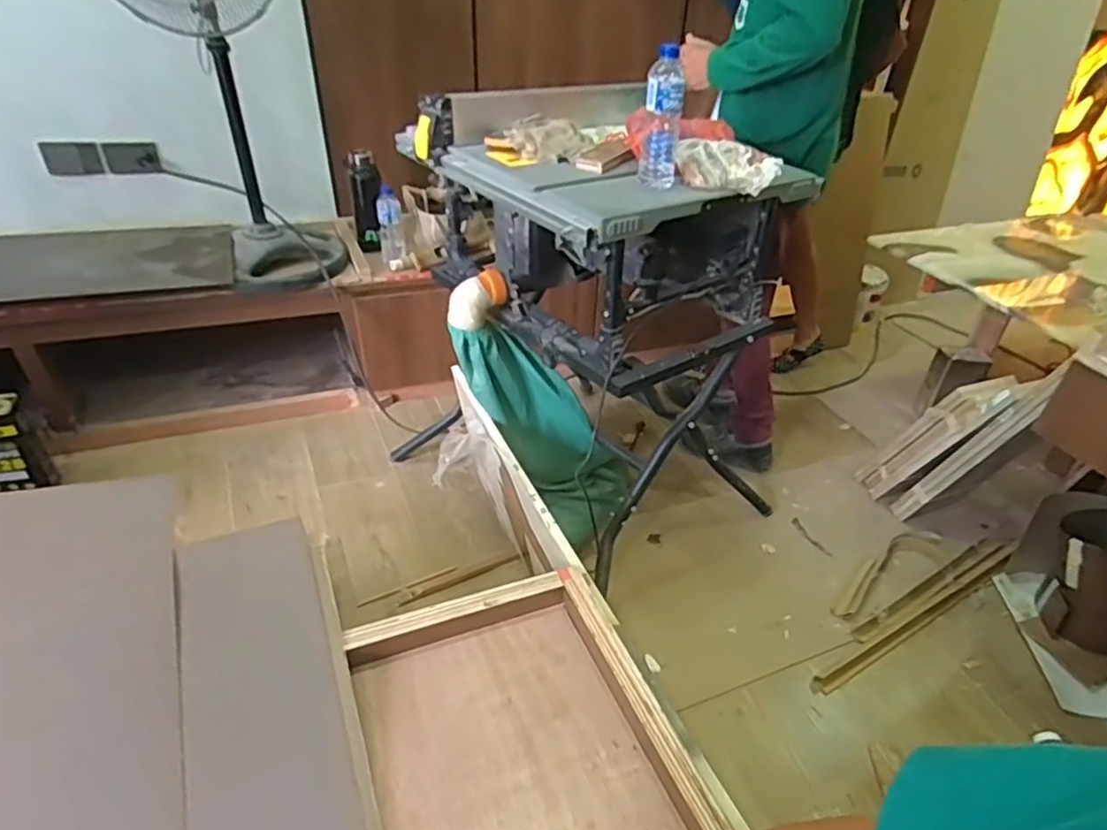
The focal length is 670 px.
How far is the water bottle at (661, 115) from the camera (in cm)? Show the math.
Endpoints: (672, 43), (656, 188)
True size ≈ 24.0 cm
Size in pixels = √((672 − 656)² + (188 − 43)²) = 146 px
Distance = focal length × true size ÷ size in pixels = 670 × 24.0 ÷ 146 = 110.1 cm
